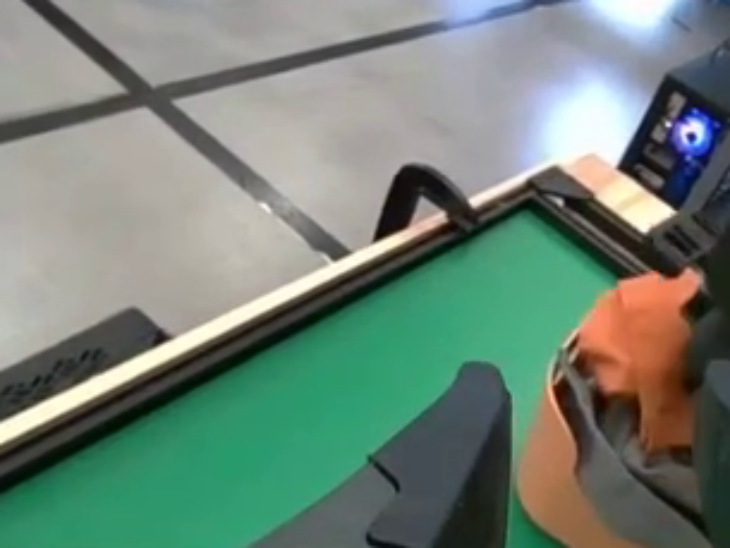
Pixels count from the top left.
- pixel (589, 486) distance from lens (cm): 46.2
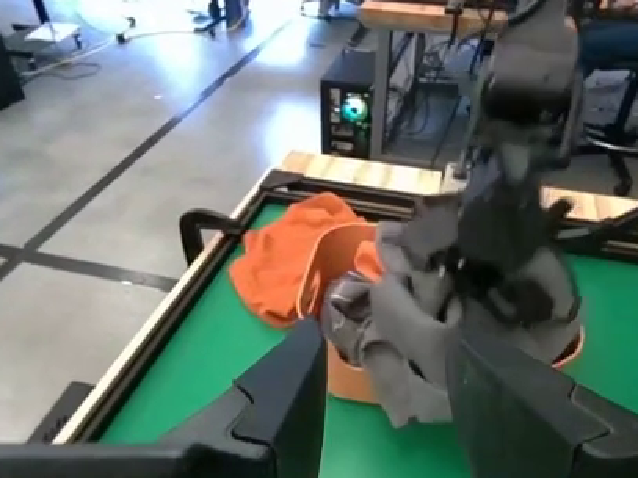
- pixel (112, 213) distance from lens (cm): 240.8
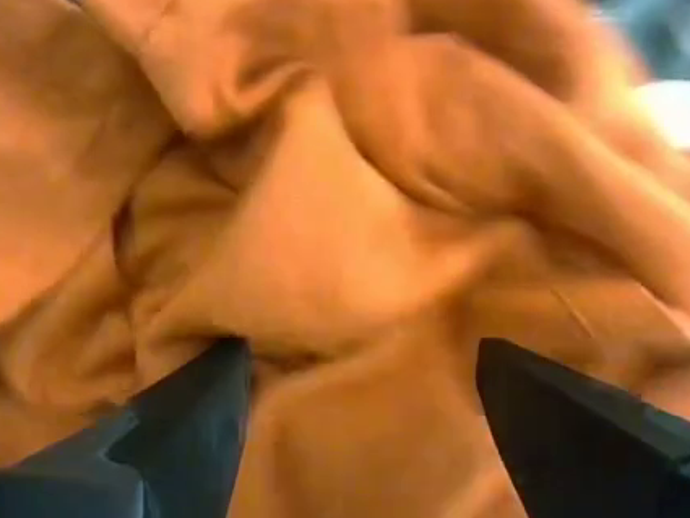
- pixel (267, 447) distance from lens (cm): 10.5
